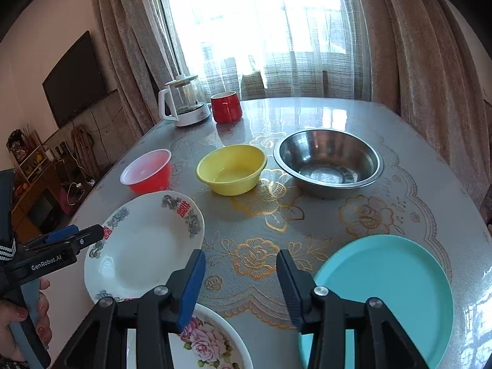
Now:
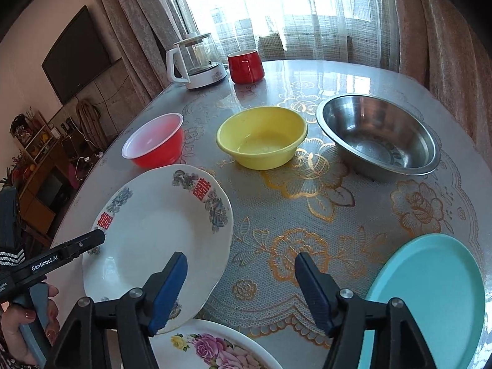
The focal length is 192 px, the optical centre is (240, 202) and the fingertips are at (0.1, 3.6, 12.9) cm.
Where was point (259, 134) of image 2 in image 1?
[231, 167]
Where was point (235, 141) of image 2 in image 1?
[212, 174]
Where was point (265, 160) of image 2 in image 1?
[233, 187]
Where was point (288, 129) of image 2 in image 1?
[253, 162]
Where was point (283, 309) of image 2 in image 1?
[243, 296]
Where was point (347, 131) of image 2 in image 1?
[303, 162]
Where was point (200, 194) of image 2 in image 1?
[182, 213]
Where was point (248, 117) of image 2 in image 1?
[223, 153]
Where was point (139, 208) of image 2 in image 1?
[133, 225]
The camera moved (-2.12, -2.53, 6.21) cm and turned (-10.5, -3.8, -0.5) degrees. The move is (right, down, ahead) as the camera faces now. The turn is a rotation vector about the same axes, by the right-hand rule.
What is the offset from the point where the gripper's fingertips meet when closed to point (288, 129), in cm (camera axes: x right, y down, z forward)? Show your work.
Same point in image 1: (253, 162)
Lens distortion: too large to triangulate
Estimated depth ≈ 24.9 cm
Right of the camera ≈ 6.7 cm
Down from the camera ≈ -10.3 cm
Offset = (right, down, depth) − fingertips = (6.7, -10.3, 24.9) − (0.1, 3.6, 12.9) = (6.6, -13.9, 12.0) cm
Between the fingers? no
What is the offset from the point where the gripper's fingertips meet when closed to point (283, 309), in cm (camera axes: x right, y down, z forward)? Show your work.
Same point in image 1: (243, 296)
Lens distortion: too large to triangulate
Estimated depth ≈ 14.3 cm
Right of the camera ≈ 3.6 cm
Down from the camera ≈ 9.1 cm
Offset = (right, down, depth) − fingertips = (3.6, 9.1, 14.3) − (0.1, 3.6, 12.9) = (3.5, 5.5, 1.4) cm
Between the fingers? no
